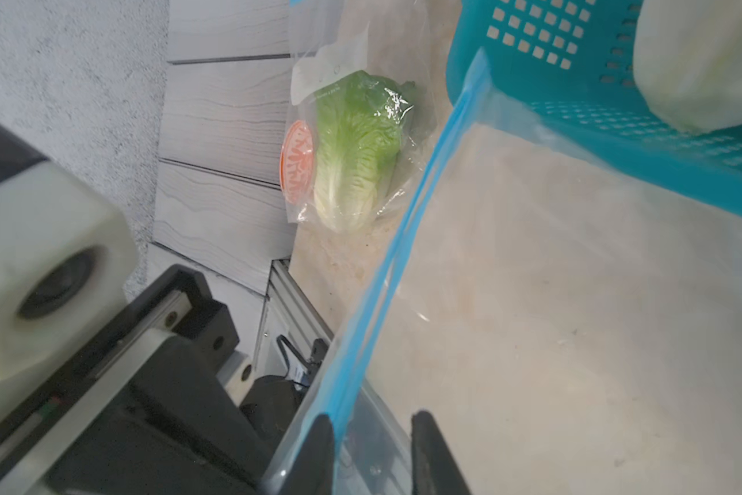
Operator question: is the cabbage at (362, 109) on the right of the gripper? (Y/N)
N
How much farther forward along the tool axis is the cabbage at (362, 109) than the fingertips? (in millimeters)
318
